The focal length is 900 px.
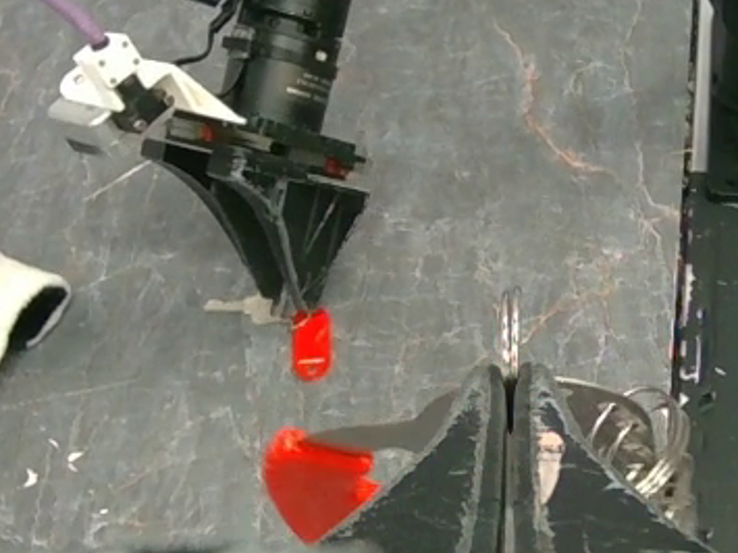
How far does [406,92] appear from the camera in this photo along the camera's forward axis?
0.674 m

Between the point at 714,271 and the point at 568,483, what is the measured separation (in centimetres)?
47.2

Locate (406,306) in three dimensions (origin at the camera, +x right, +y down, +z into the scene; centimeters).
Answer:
(2.5, 1.9, 55.8)

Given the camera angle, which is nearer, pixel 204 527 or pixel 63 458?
pixel 204 527

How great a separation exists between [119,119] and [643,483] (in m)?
0.312

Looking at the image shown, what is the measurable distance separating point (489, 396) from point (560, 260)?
0.441 meters

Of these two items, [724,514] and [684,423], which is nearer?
[724,514]

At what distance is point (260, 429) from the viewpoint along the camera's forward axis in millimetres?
527

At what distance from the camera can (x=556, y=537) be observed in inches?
3.09

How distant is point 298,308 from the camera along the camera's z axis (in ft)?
1.791

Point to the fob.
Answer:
(321, 481)

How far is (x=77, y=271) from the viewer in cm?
62.7

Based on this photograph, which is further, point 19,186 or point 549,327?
point 19,186

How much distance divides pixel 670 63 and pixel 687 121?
0.203 ft

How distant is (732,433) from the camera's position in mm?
463

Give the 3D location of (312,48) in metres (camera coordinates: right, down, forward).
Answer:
(-0.027, -0.120, 0.484)

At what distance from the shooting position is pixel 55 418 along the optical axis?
1.837 feet

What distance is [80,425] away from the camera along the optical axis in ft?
1.821
